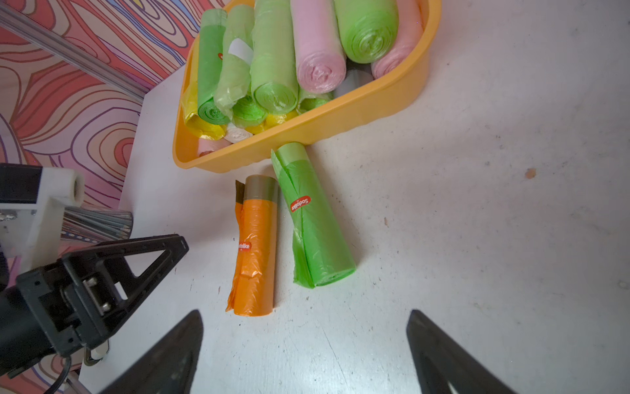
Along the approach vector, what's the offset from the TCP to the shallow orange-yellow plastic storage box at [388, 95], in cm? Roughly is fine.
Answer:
14 cm
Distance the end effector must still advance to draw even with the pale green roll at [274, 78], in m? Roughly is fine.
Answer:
0.18 m
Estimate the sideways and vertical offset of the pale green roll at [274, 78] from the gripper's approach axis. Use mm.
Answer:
left 31 mm, up 88 mm
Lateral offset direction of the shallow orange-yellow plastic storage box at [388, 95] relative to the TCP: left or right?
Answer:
right
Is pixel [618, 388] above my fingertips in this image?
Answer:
no
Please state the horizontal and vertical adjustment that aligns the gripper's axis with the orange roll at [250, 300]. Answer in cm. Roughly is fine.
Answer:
left 6 cm, down 11 cm
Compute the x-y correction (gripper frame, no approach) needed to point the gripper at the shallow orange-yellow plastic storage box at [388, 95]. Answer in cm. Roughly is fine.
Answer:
right 7 cm, up 8 cm
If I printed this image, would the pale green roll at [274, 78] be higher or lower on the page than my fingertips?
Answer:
higher
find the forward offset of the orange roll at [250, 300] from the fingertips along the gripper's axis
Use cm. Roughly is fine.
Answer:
10 cm
